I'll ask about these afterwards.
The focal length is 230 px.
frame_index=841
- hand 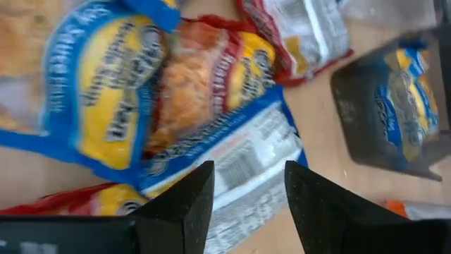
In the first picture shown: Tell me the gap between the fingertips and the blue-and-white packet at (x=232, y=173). 5.1 cm.
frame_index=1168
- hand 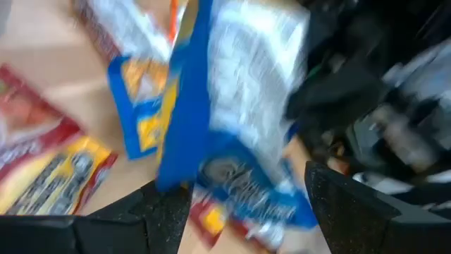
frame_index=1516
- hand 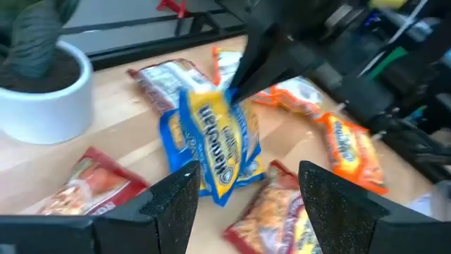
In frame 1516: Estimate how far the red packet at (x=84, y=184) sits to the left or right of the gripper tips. Left 14.5 cm.
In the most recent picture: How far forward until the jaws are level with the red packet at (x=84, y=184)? 8.5 cm.
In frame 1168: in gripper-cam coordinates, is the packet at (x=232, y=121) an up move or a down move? Up.
